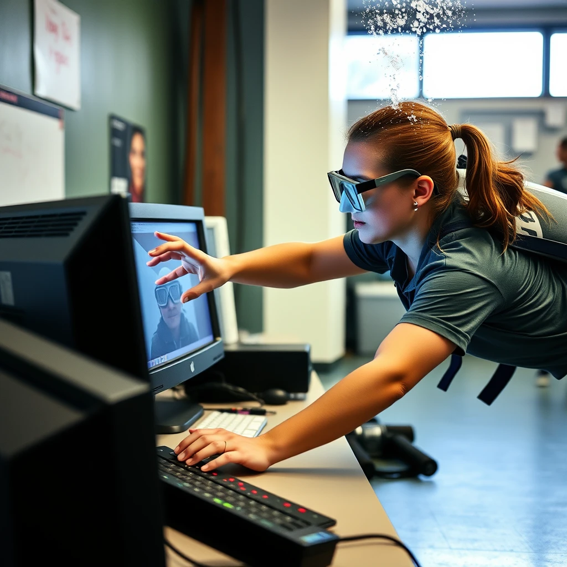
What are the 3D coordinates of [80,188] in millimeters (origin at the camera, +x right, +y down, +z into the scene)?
(-881, -412, 2613)

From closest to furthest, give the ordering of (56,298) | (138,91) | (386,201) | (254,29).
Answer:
(56,298)
(386,201)
(138,91)
(254,29)

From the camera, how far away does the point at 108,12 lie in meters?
2.92

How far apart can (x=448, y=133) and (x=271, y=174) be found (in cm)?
319

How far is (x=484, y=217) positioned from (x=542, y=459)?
200cm

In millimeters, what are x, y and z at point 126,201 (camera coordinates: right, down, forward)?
(-156, -82, 599)

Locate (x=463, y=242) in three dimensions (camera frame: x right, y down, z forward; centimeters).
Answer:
(32, -7, 106)

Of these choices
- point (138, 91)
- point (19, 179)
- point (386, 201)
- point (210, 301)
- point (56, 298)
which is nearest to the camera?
point (56, 298)

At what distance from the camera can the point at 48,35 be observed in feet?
7.27

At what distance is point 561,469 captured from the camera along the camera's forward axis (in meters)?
2.60

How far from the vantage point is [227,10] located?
432 cm

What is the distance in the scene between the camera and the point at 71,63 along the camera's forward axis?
2443 mm

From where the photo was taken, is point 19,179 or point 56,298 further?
point 19,179

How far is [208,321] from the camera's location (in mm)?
1448

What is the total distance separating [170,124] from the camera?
414 cm

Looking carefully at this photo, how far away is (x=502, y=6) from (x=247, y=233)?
3281 millimetres

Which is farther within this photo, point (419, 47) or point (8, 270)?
point (419, 47)

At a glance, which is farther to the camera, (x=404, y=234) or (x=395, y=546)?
(x=404, y=234)

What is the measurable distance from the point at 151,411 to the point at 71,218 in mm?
290

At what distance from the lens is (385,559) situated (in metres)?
0.70

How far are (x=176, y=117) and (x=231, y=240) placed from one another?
96 centimetres

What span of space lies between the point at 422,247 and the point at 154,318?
54 cm

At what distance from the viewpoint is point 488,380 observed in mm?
4309
